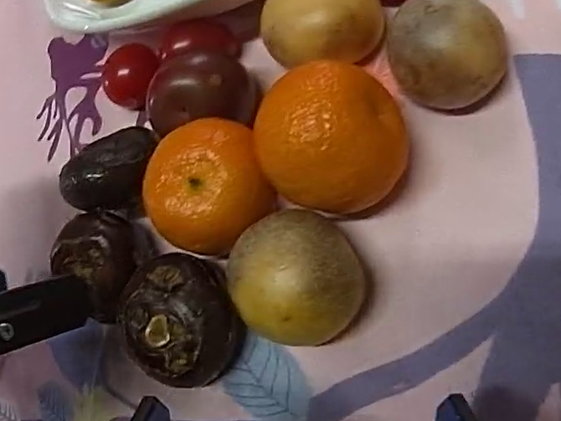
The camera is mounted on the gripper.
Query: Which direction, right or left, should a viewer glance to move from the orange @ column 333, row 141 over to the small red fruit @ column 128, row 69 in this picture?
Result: left
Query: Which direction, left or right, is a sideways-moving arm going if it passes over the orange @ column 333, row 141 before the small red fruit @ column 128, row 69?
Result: left
